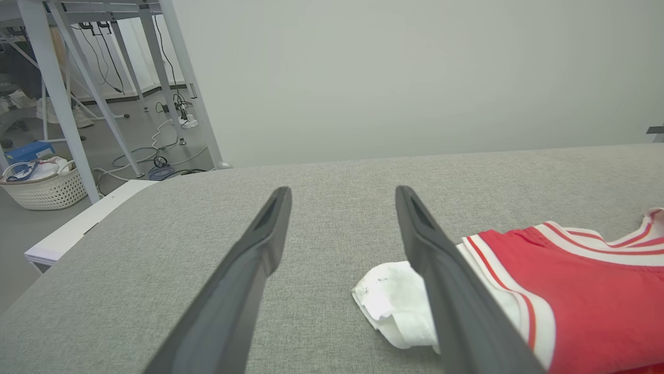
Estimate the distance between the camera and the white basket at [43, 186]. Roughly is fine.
about 38 inches

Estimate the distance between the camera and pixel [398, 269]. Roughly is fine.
about 8 inches

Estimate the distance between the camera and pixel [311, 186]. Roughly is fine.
about 14 inches

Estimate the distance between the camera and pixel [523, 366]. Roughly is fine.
about 2 inches

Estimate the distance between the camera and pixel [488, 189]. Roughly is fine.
about 13 inches

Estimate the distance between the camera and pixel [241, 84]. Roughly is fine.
about 23 inches

